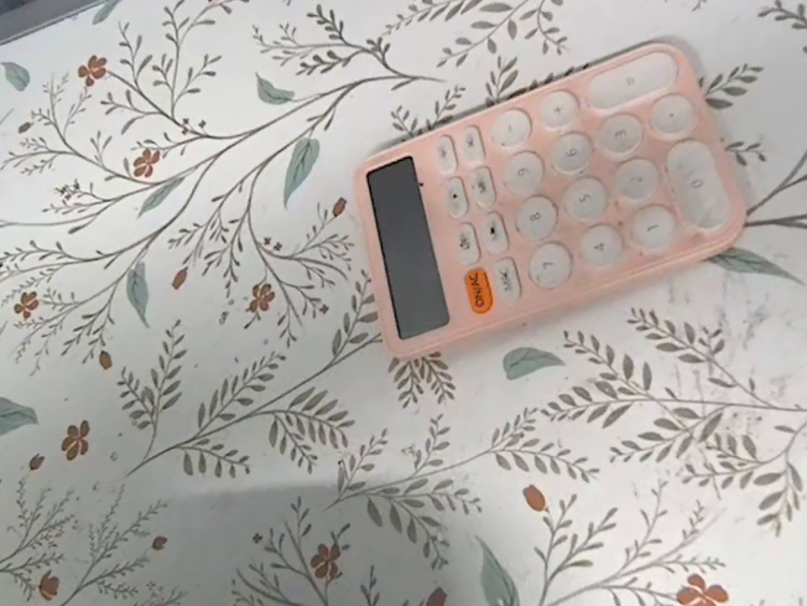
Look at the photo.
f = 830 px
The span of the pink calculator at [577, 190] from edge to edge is 8.7cm.
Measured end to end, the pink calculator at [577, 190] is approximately 14.1cm.
